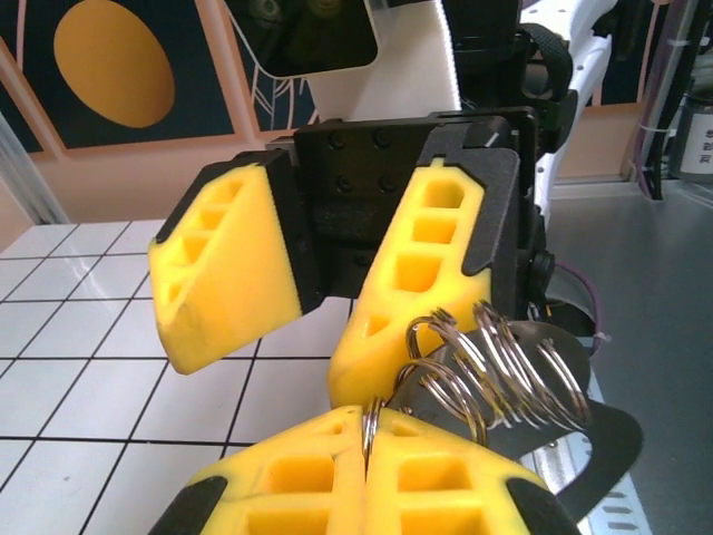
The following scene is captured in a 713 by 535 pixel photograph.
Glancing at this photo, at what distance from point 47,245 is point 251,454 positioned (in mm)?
813

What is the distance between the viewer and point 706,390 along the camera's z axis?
15.22 inches

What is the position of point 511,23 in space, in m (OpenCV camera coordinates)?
(0.066, -0.102, 0.182)

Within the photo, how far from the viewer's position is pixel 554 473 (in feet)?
1.135

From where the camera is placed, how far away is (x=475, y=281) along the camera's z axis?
0.291ft

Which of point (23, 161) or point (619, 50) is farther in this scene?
point (23, 161)

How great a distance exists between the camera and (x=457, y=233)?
0.098 meters

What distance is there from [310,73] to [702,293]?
52.0 centimetres

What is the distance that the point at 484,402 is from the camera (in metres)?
0.089

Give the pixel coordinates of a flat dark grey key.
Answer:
(596,435)

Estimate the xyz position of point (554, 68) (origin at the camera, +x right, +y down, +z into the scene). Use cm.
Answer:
(11.4, -11.5, 24.9)

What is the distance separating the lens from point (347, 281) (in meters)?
0.173

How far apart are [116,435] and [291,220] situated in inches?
15.25

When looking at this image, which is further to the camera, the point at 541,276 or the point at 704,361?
the point at 704,361

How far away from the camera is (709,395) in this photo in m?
0.383

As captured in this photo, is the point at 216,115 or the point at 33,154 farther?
the point at 33,154

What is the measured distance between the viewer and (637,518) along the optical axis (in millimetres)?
317

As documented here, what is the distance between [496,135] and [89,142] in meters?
0.809
